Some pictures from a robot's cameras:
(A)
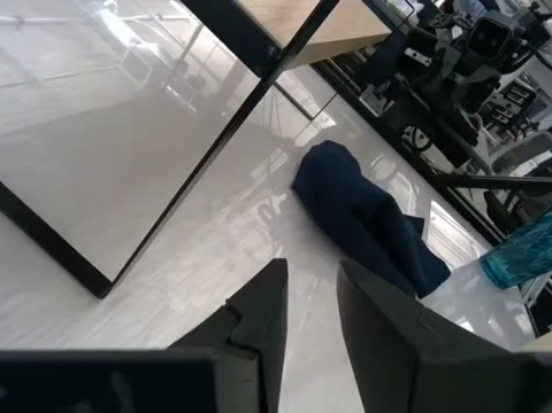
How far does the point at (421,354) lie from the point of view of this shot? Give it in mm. about 60 millimetres
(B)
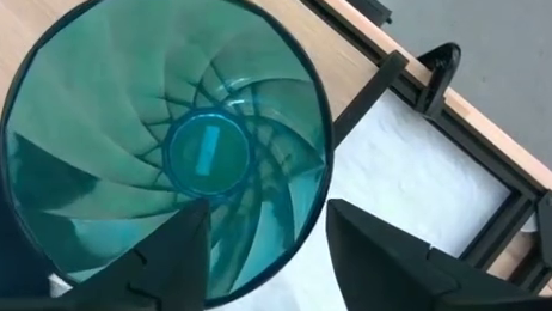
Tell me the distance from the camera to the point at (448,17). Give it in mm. about 1340 millimetres
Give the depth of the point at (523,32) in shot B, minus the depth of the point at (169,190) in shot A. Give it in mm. 1131 millimetres
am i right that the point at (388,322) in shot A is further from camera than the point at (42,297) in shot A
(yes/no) no
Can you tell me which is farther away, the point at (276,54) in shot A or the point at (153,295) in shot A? the point at (153,295) in shot A
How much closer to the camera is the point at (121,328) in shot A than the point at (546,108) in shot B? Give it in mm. 1197 millimetres
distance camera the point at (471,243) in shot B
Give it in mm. about 434 millimetres
